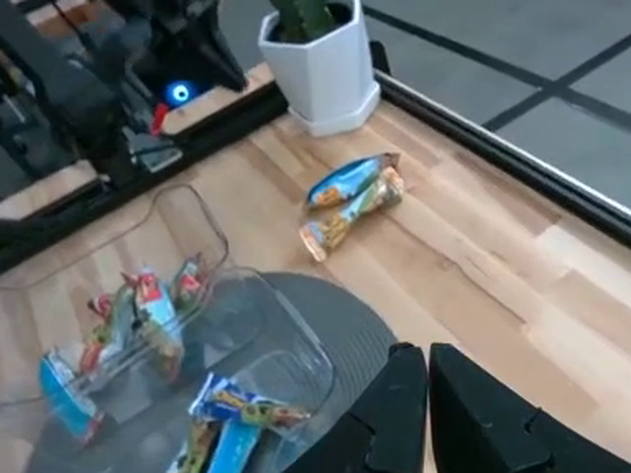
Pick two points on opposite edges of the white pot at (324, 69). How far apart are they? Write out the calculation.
Actual size ≈ 12.4 cm
Edges: (278, 82), (368, 52)
Size in the image = √((368 - 278)² + (82 - 52)²) = 95 px
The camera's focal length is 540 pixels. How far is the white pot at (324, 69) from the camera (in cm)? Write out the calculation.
Distance = focal length × actual size / size in the image = 540 × 12.4 / 95 = 70.5 cm
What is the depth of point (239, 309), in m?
0.56
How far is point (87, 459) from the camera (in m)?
0.48
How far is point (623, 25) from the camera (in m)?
2.32
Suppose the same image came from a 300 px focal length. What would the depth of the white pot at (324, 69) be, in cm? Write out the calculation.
Distance = focal length × actual size / size in the image = 300 × 12.4 / 95 = 39.2 cm
